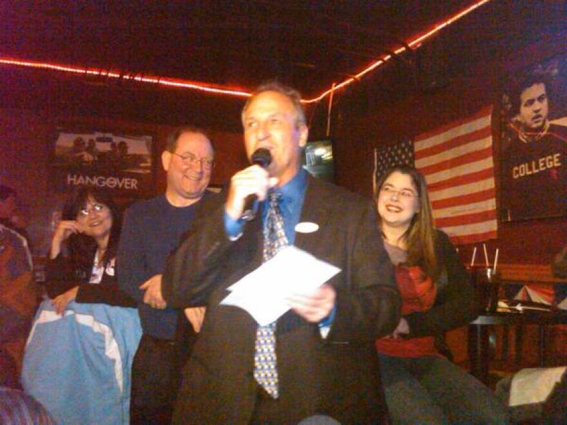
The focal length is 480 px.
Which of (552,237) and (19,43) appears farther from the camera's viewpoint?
(19,43)

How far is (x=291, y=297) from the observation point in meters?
1.13

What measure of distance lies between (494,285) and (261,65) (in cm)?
417

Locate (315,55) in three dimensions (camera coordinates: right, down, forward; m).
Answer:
(0.37, -1.80, 5.52)

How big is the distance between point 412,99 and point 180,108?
323 cm

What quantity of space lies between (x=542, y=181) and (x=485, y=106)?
3.18ft

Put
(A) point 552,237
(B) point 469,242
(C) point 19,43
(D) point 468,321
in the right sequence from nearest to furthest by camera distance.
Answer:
(D) point 468,321 → (A) point 552,237 → (B) point 469,242 → (C) point 19,43

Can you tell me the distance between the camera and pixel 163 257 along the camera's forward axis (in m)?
2.19

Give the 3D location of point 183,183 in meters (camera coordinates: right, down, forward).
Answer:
(-0.48, -0.14, 2.32)

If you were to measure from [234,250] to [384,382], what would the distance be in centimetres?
100

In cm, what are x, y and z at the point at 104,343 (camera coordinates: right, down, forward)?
(-88, 64, 236)

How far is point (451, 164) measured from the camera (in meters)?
4.65

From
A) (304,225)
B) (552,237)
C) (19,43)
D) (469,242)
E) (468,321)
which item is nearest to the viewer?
(304,225)

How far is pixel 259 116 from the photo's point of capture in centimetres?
153

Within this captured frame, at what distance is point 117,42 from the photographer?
519 centimetres

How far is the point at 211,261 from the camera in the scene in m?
1.31

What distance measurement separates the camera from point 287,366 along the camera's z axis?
1.32 m

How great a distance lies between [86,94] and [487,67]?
480 centimetres

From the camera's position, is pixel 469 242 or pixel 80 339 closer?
pixel 80 339

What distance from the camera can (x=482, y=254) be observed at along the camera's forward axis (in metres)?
4.38

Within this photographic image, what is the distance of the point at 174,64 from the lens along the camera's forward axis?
5832 millimetres

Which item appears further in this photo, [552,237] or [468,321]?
[552,237]

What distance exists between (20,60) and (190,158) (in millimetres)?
4675
